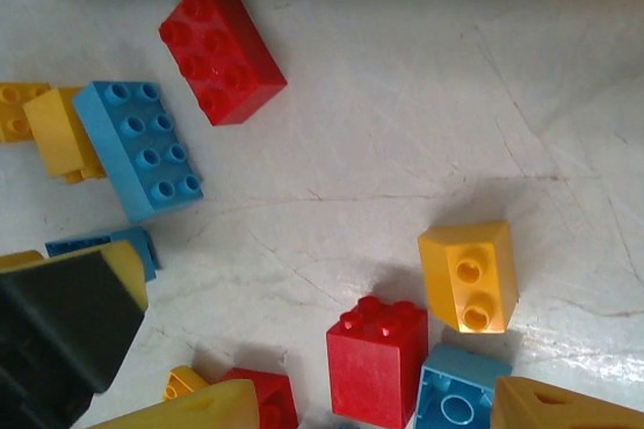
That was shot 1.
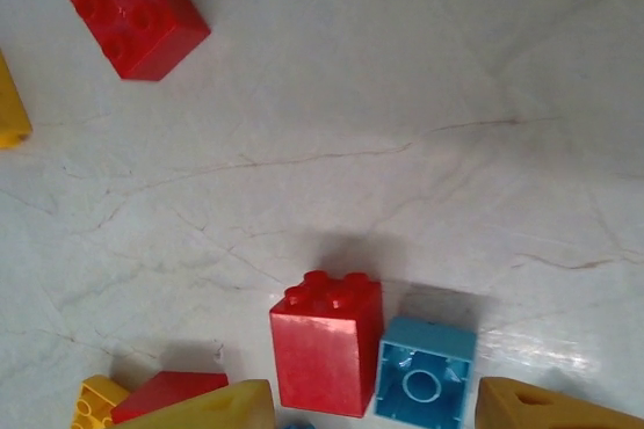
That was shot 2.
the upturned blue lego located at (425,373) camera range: 16 cm.
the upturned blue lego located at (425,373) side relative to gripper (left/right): Right.
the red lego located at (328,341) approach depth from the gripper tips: 5 cm.
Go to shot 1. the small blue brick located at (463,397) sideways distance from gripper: 3 cm right.
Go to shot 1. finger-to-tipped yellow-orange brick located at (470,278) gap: 7 cm.
